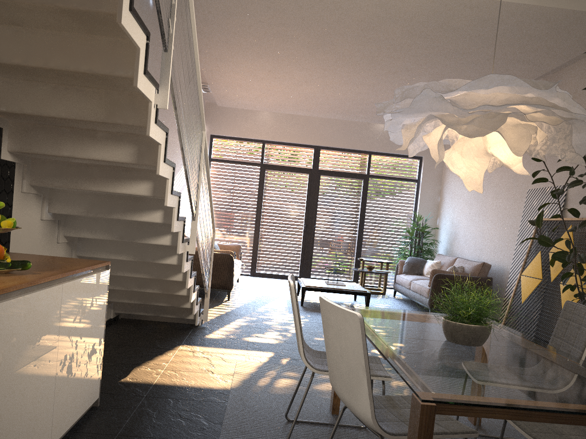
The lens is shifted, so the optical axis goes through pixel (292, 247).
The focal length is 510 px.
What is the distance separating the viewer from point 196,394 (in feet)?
11.3

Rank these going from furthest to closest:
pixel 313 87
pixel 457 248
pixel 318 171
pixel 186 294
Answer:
pixel 318 171 > pixel 457 248 > pixel 313 87 > pixel 186 294

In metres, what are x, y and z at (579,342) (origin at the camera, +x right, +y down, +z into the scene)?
(1.55, 0.52, 2.74)

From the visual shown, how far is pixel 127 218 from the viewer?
11.5ft

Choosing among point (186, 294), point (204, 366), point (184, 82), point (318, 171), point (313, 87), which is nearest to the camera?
point (184, 82)

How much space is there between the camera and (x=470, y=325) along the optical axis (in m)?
2.40

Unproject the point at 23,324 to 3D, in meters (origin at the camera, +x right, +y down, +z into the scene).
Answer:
(-1.06, 0.31, 2.00)

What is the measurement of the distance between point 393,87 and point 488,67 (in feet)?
5.32

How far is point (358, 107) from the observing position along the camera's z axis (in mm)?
9144

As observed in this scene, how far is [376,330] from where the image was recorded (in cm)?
261

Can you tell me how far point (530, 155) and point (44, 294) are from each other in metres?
2.45

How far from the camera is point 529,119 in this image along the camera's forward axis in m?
2.17

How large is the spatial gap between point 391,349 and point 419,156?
9.27 meters

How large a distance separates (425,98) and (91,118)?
1.65m

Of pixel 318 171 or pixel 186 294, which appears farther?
pixel 318 171

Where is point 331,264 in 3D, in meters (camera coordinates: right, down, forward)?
(0.84, 0.37, 11.00)

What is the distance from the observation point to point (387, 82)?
7.44 metres

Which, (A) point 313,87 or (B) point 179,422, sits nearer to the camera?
(B) point 179,422

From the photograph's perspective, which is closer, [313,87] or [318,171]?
[313,87]

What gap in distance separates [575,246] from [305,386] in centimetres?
400

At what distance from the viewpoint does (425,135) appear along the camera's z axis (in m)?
2.47

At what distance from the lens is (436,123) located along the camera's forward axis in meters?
2.64

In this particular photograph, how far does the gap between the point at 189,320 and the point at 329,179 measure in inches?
239
